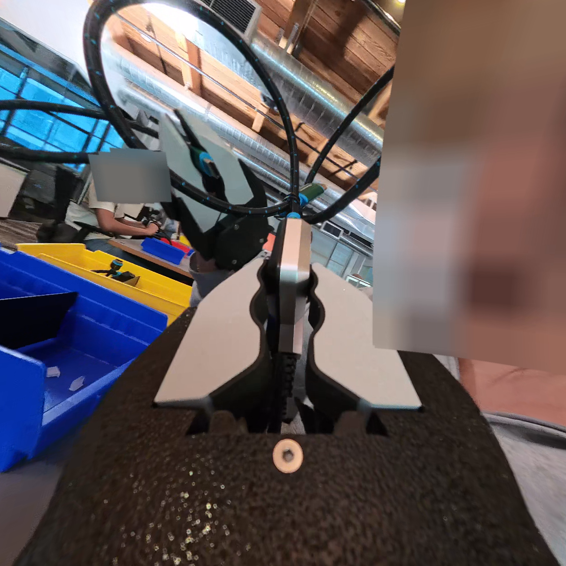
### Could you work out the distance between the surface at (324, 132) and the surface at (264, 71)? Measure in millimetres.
About 3188 mm apart.

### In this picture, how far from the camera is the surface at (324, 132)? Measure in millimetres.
2868 mm from the camera.

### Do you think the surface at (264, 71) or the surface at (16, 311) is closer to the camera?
The surface at (264, 71) is closest.

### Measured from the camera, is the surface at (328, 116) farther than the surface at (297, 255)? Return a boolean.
True

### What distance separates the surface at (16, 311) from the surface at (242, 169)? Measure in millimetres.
About 318 mm.

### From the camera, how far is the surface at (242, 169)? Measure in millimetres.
Roughly 224 mm.

